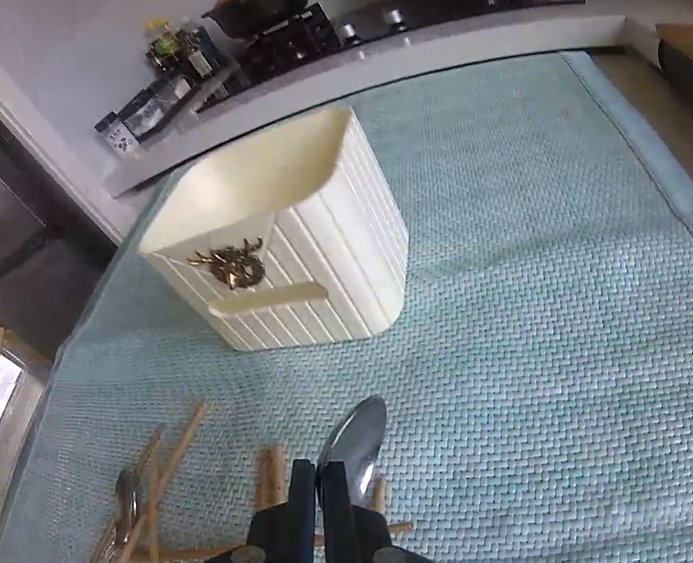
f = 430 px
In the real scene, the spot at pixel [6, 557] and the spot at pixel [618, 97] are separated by 915 mm, point to point.
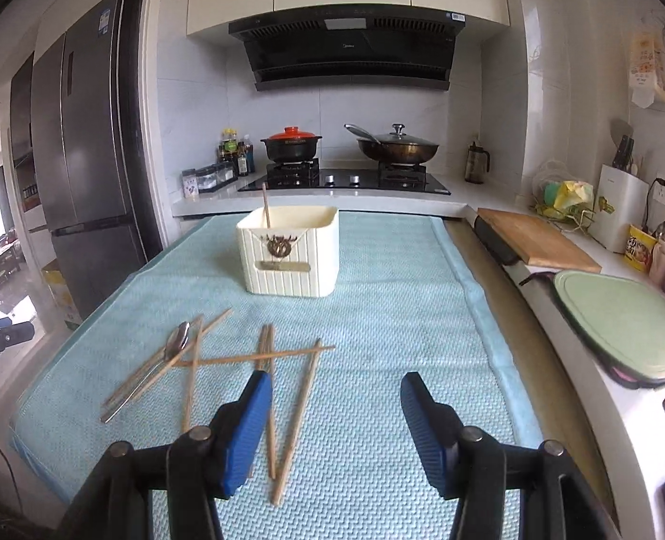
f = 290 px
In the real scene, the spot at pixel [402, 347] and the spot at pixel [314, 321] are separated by 139 mm, point to point.
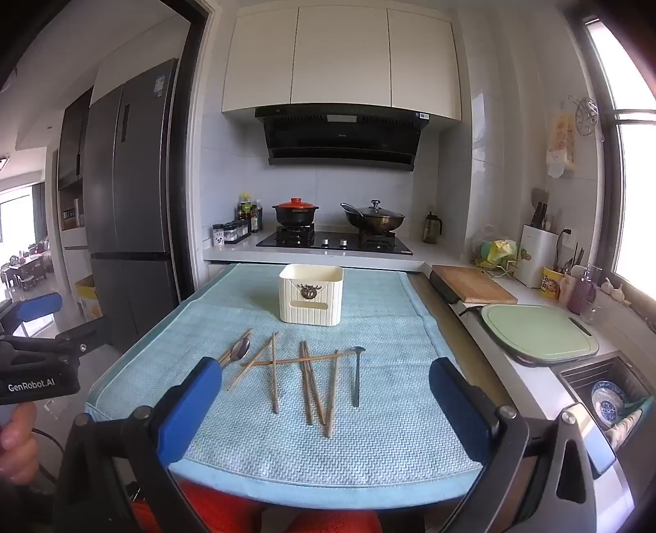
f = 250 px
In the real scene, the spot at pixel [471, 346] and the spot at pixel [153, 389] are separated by 754 mm, point to point.
